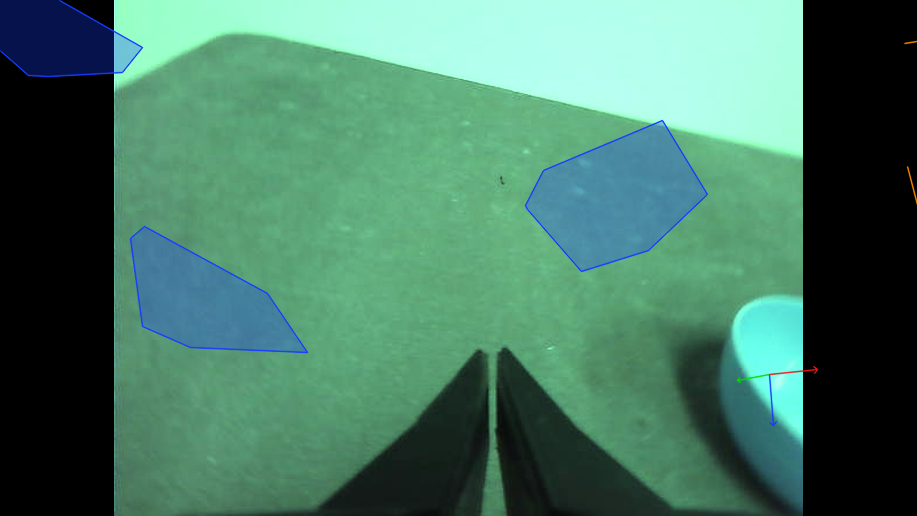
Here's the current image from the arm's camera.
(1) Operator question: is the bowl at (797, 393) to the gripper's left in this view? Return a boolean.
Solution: false
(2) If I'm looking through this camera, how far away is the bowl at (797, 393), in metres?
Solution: 0.305m
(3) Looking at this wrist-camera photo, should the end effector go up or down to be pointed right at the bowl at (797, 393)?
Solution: down
